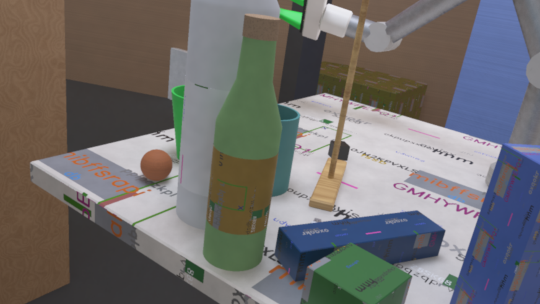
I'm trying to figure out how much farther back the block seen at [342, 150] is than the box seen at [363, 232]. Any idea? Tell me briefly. 27.5 cm.
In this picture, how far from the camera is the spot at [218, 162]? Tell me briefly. About 42.2 cm from the camera.
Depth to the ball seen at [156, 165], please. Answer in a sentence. The camera is 58.4 cm from the ball seen at [156, 165].
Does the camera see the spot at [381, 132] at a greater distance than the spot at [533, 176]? Yes
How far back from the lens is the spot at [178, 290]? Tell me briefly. Depth: 172.0 cm.
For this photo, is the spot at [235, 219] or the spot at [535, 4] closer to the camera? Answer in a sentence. Pretty sure it's the spot at [235, 219].
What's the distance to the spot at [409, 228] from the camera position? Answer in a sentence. It's 50.6 cm away.
